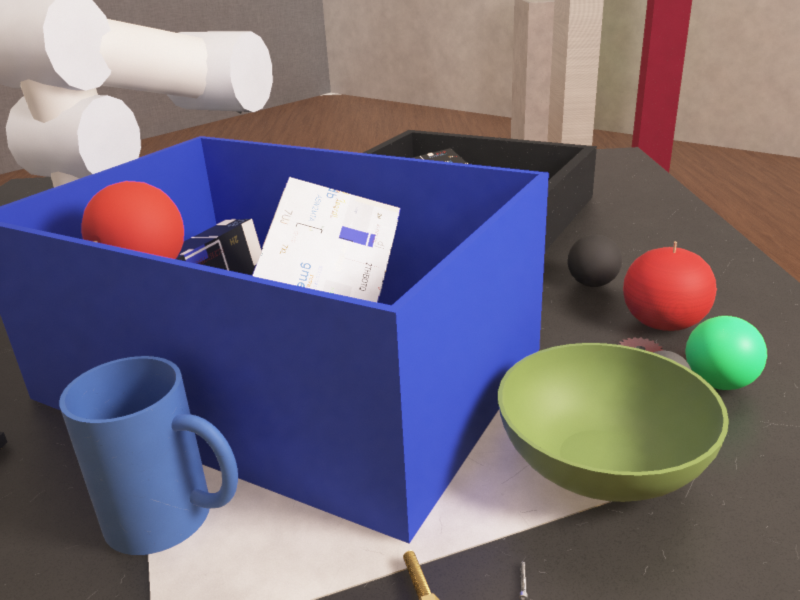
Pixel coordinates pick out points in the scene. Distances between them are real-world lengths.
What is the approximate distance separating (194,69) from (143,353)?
19.63 inches

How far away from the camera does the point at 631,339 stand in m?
0.640

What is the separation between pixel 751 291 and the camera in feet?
2.398

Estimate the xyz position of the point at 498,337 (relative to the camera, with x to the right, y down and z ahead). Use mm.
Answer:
(76, 29, 532)

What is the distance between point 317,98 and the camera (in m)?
4.793

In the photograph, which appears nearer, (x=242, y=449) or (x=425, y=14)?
(x=242, y=449)

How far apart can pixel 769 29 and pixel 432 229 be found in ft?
9.953

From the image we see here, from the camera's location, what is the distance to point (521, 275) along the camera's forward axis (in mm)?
555

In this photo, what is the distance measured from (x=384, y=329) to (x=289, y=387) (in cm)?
9.4

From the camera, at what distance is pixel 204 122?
426.1cm

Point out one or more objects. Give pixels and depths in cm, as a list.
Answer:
- ball [726, 352]: 54.6 cm

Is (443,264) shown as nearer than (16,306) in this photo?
Yes

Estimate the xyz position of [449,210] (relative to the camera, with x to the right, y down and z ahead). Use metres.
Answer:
(0.044, -0.080, 0.622)

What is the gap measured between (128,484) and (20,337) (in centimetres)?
22.9

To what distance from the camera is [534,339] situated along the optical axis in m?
0.626

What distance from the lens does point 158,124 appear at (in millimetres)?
4040

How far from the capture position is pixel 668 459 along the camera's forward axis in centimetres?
49.4

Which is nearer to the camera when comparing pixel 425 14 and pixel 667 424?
pixel 667 424
